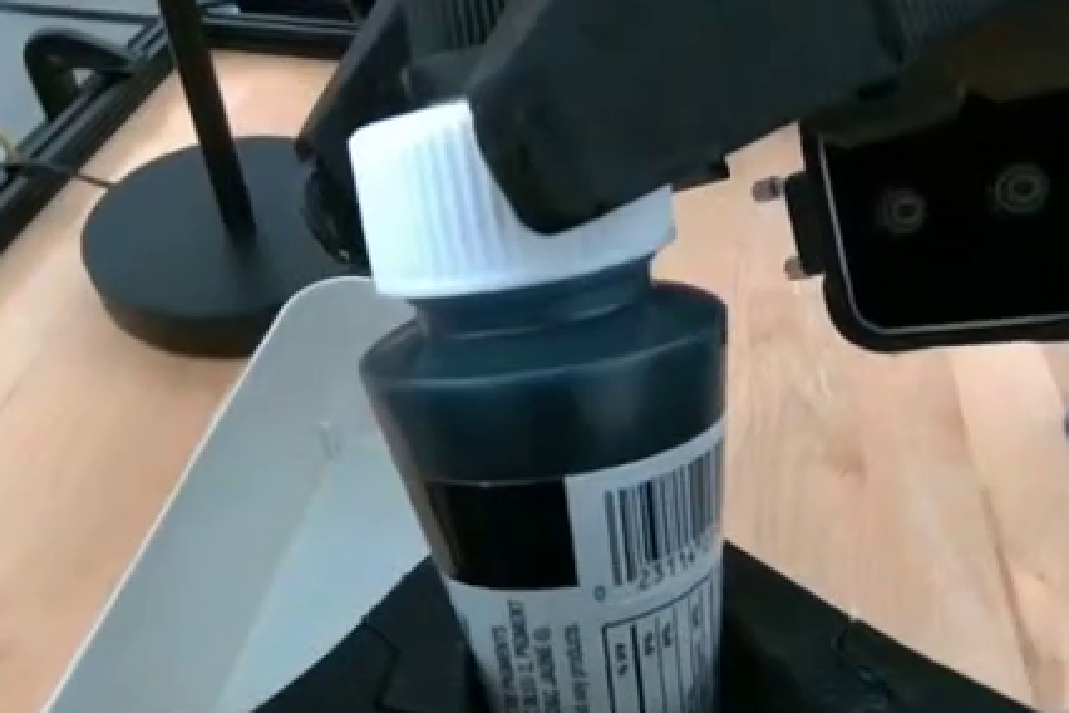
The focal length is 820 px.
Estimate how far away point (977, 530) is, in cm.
32.3
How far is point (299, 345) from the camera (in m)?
0.293
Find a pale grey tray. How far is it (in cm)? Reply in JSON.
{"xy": [284, 541], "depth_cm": 30.7}
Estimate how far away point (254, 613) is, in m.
0.290
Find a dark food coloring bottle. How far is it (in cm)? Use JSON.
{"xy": [548, 377], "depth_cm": 6.1}
